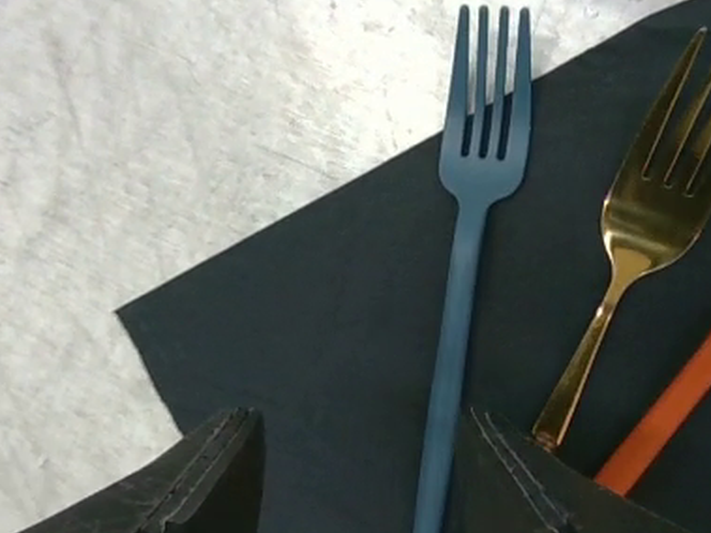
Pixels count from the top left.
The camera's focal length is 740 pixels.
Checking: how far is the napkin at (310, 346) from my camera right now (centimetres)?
21.9 cm

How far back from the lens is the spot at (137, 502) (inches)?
3.5 in

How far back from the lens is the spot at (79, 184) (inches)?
9.5 in

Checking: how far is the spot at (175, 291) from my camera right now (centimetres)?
23.2 cm

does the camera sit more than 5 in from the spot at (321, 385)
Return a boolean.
true

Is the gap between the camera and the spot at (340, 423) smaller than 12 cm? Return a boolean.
false

